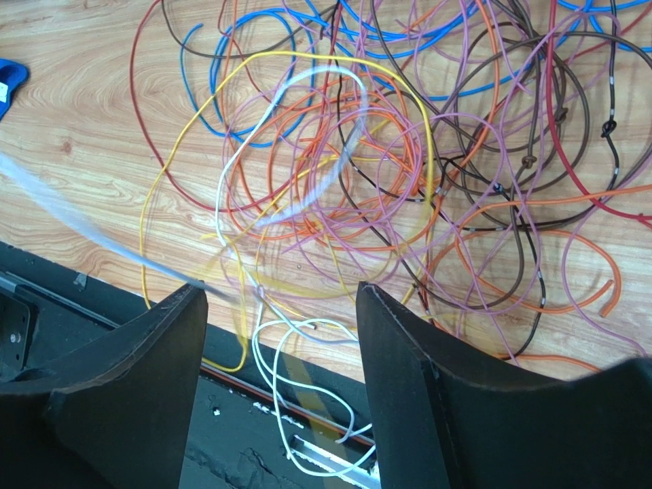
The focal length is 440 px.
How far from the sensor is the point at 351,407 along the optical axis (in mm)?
270

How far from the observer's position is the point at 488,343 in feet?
0.777

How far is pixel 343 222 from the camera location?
0.902 feet

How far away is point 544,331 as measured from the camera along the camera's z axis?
0.742 feet

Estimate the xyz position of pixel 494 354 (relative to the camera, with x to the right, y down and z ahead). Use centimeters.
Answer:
(8.6, 5.7, 23.5)

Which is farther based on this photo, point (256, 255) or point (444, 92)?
point (256, 255)

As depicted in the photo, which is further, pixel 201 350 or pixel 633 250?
pixel 633 250

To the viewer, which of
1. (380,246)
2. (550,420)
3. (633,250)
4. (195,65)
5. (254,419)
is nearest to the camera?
(550,420)

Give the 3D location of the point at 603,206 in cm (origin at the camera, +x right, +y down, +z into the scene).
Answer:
(12.8, -1.8, 21.6)

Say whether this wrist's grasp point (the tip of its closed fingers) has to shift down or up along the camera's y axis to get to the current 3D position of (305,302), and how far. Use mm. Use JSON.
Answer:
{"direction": "down", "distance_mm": 21}

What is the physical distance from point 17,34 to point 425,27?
1.554 ft

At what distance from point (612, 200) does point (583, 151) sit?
2.7cm

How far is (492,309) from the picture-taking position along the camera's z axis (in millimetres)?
237

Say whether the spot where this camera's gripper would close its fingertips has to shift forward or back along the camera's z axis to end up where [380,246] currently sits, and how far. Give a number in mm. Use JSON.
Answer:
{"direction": "forward", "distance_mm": 115}

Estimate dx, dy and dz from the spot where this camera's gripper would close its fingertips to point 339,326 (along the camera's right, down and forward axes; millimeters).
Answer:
(24, 34, 125)

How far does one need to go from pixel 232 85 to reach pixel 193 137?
5.1 centimetres

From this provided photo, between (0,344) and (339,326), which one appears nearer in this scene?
(339,326)

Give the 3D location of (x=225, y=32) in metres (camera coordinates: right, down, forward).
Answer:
(-0.075, -0.158, 0.319)

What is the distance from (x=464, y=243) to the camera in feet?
0.797

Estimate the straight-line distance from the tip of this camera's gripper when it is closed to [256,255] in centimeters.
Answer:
16.0

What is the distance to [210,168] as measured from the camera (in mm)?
327

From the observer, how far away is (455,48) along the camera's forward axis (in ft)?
0.820

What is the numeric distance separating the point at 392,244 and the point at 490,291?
2.28 inches

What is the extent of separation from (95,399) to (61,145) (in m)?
0.445

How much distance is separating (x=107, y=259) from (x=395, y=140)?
0.903ft

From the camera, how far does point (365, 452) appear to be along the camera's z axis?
0.865 feet

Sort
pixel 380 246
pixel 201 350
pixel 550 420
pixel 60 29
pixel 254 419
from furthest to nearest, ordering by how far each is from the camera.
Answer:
pixel 60 29
pixel 254 419
pixel 380 246
pixel 201 350
pixel 550 420
